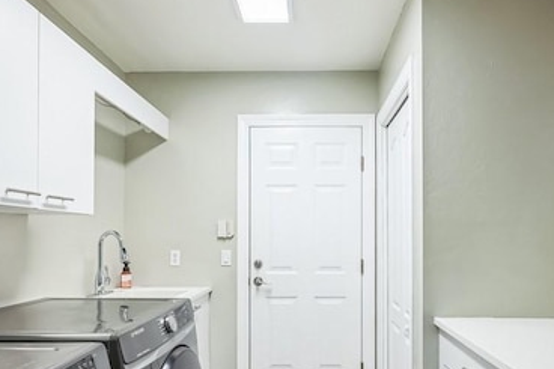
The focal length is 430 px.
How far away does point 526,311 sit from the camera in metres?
1.71

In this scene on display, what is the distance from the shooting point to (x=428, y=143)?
1.83 metres

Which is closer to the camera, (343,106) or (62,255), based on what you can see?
(62,255)

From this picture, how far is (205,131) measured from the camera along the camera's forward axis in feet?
10.4

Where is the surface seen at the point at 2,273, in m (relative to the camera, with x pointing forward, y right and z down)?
(1.87, -1.15, 0.39)

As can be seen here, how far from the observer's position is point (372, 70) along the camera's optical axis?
3121 millimetres

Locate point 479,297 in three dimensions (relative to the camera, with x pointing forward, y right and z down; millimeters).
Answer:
(1735, 865, 482)

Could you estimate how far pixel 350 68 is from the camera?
10.2 feet

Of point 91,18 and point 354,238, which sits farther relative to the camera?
point 354,238

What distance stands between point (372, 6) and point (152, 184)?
1854 millimetres

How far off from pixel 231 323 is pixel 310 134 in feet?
4.77

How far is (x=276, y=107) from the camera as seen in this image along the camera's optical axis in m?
3.16

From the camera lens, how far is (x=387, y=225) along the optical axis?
2.82m

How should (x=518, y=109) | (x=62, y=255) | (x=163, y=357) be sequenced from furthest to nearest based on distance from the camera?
1. (x=62, y=255)
2. (x=518, y=109)
3. (x=163, y=357)

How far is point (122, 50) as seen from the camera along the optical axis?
9.63ft

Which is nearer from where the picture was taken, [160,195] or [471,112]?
[471,112]

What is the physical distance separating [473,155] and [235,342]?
2049 millimetres

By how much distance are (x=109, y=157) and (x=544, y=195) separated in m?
2.53

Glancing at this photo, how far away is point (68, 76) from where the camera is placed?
6.08 ft

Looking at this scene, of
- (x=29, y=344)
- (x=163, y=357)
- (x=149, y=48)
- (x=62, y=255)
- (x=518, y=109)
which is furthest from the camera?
(x=149, y=48)

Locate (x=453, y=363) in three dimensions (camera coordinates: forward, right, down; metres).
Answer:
(1.53, 0.68, 0.68)

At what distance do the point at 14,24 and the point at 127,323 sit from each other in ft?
3.37

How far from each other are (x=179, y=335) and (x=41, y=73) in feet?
3.52
